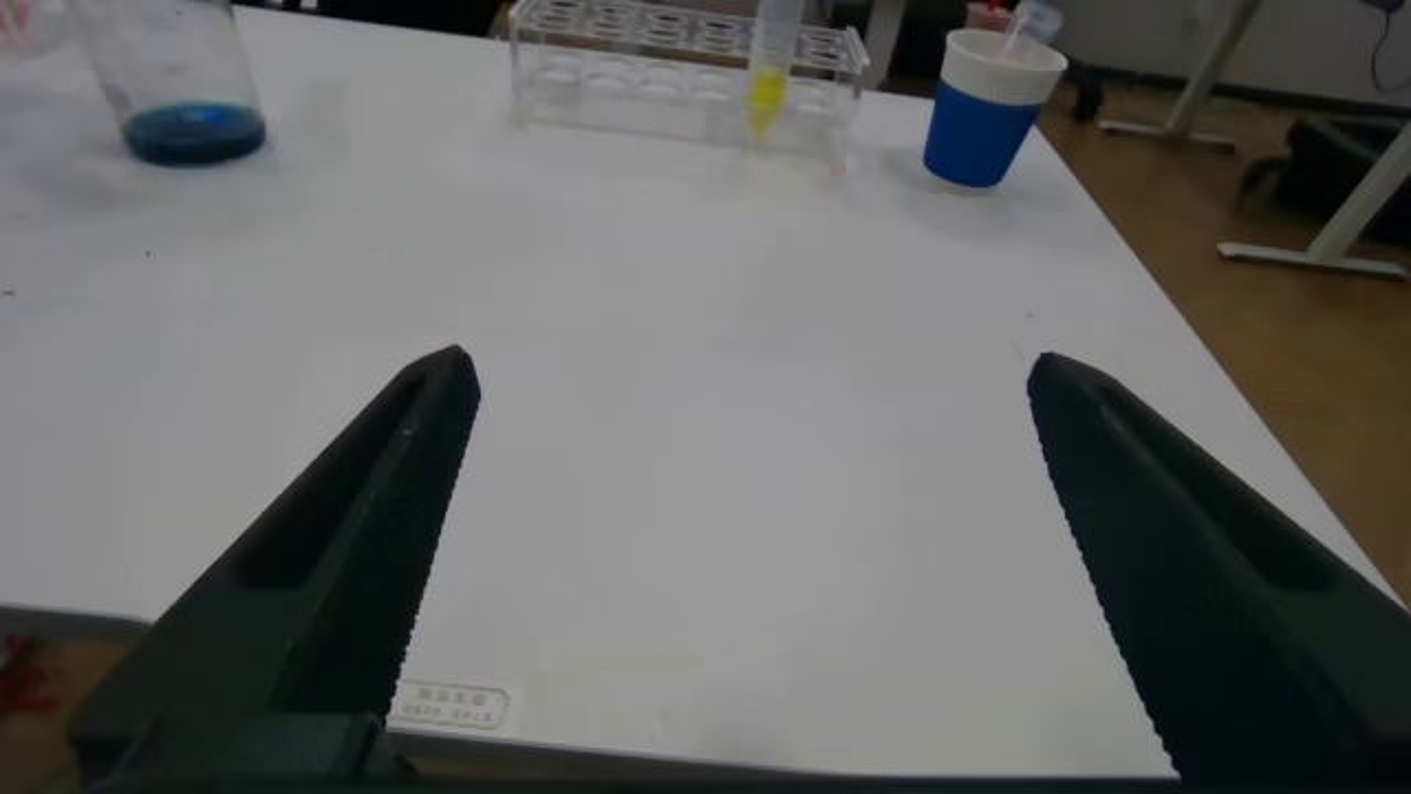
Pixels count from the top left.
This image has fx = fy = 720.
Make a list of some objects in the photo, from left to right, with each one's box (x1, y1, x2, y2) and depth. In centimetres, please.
glass beaker: [71, 0, 267, 165]; 38.4 cm
clear test tube rack: [509, 0, 869, 168]; 55.5 cm
clear plastic tube: [747, 0, 807, 141]; 48.3 cm
blue and white cup: [924, 29, 1067, 190]; 44.8 cm

